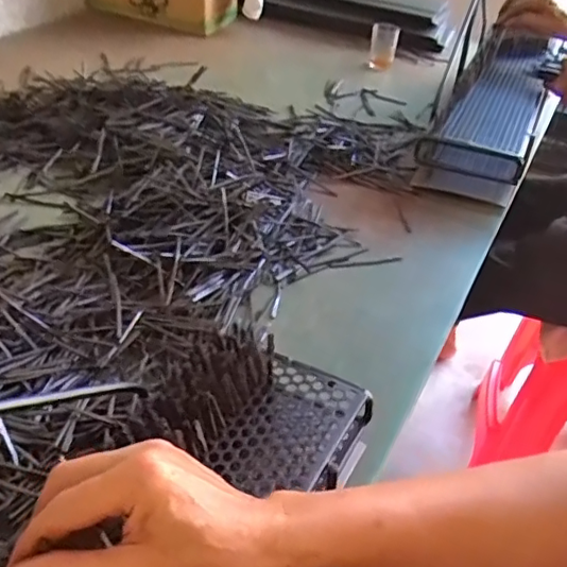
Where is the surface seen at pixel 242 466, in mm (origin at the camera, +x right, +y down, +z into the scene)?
(-28, 125, 404)

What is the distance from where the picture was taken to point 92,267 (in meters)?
0.697

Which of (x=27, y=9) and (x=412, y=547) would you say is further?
(x=27, y=9)

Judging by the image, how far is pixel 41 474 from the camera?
470mm

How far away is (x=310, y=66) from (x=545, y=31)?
48.3 centimetres

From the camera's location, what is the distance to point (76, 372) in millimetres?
565

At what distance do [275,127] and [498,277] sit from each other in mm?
447

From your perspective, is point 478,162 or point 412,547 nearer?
point 412,547

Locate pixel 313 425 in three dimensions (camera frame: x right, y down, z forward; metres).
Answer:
(0.022, 0.103, 0.427)

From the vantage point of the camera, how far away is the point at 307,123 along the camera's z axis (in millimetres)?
1072

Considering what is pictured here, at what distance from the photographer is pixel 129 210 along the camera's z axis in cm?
76.6

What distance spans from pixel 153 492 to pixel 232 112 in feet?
2.899

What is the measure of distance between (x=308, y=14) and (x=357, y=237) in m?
0.912

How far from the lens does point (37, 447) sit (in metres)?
0.494

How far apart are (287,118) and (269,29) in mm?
508

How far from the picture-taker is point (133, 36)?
4.529ft

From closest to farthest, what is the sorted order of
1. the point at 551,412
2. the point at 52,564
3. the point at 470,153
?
1. the point at 52,564
2. the point at 470,153
3. the point at 551,412

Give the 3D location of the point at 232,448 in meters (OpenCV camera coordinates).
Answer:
(-0.036, 0.116, 0.417)

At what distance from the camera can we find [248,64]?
4.496ft

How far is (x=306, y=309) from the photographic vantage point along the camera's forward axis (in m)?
0.675

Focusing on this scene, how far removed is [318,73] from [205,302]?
2.839 ft

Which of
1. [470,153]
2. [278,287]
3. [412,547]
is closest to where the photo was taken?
[412,547]

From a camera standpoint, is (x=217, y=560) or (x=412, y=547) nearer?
(x=217, y=560)
